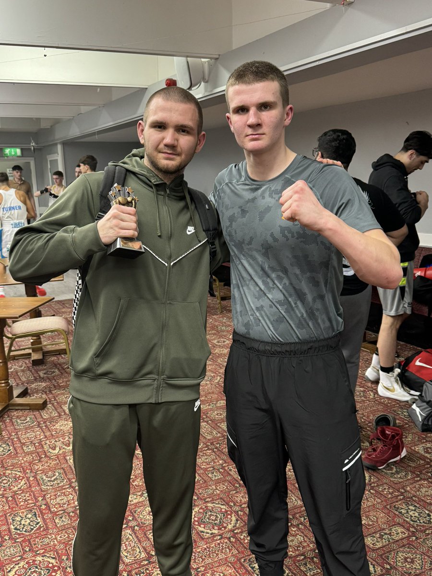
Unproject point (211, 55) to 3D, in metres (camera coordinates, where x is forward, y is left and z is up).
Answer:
(5.74, 0.05, 2.57)

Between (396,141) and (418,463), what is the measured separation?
5.06 m

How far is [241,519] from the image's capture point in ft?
8.71

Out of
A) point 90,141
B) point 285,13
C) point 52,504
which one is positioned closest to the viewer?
point 52,504

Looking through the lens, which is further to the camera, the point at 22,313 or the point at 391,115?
the point at 391,115

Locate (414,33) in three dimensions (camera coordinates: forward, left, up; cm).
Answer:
(352, -135, 173)

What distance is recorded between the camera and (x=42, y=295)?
263 inches

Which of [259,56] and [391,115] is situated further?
[391,115]

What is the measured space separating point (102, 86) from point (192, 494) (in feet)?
21.9

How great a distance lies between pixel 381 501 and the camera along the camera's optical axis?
2.79m

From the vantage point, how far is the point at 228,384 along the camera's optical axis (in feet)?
6.21

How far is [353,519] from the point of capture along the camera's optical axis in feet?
5.73

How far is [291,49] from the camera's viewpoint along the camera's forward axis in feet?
15.4

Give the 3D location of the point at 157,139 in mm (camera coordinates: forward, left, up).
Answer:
(1626, 185, 466)

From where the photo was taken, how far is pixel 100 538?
1688mm

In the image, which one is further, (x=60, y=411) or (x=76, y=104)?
(x=76, y=104)

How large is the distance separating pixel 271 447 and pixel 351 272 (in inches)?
55.2

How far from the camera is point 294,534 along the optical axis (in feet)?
8.29

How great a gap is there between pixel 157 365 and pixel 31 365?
3.95 meters

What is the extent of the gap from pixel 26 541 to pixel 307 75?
4.46 m

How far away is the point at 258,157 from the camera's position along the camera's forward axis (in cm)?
169

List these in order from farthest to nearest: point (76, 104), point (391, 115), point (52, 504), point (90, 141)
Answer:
1. point (90, 141)
2. point (76, 104)
3. point (391, 115)
4. point (52, 504)

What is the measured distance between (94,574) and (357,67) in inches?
193
